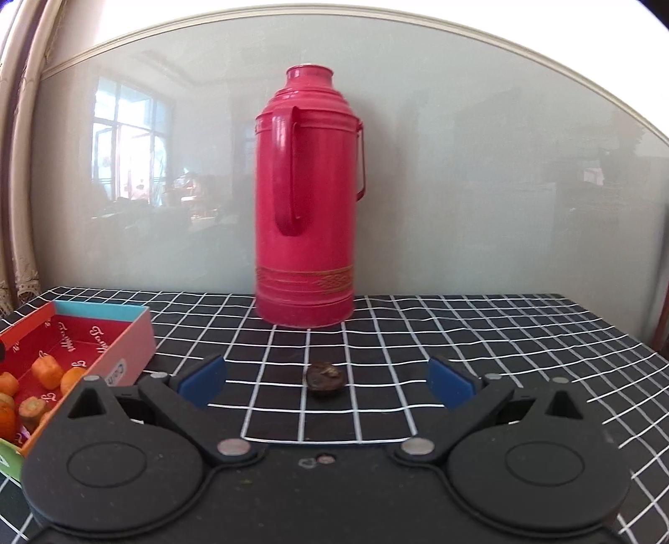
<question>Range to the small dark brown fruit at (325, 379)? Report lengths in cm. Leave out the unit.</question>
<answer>27</answer>
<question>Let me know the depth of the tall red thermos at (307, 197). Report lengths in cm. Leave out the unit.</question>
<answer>36</answer>
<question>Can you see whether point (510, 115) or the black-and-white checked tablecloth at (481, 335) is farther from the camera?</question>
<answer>point (510, 115)</answer>
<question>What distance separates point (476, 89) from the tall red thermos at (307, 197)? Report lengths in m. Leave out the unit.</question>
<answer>0.41</answer>
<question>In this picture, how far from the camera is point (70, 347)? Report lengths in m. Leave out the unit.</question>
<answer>0.29</answer>
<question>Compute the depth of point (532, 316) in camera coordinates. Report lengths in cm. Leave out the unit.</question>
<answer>44</answer>
